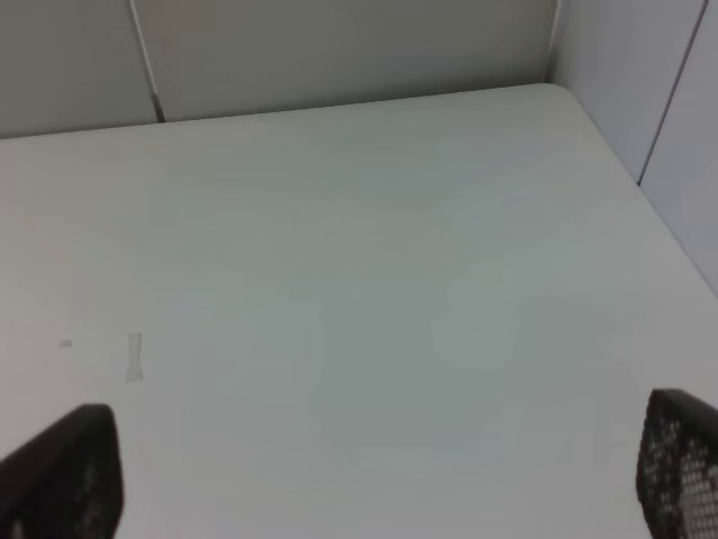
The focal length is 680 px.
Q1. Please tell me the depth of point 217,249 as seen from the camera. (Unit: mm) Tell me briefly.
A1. Somewhere near 536 mm.

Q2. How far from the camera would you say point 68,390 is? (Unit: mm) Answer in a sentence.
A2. It's roughly 441 mm from the lens.

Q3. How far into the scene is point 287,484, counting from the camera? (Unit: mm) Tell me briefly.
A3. Roughly 397 mm.

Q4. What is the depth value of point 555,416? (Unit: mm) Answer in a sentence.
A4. I'd estimate 428 mm.

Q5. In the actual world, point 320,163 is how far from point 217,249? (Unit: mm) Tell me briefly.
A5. 136 mm

